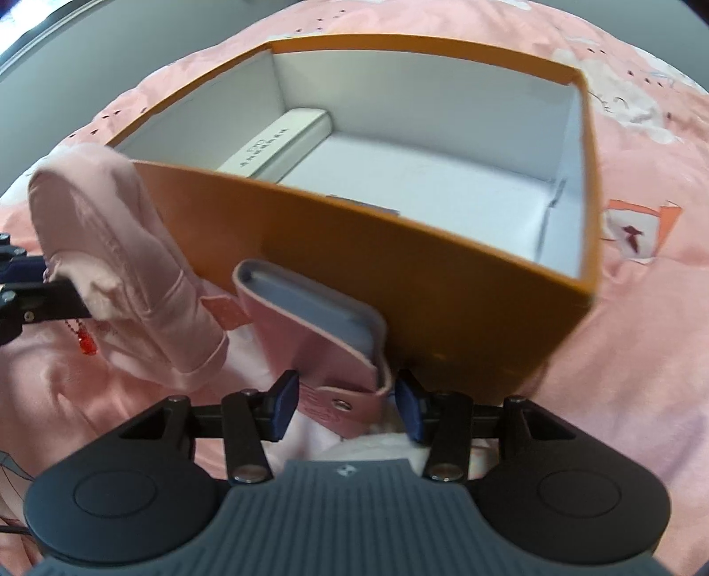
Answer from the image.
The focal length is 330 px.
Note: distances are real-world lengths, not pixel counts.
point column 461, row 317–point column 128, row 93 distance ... 70 cm.
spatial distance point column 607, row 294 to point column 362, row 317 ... 13 cm.
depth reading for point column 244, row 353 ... 21 cm.
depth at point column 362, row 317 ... 11 cm.
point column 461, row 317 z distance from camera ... 10 cm.
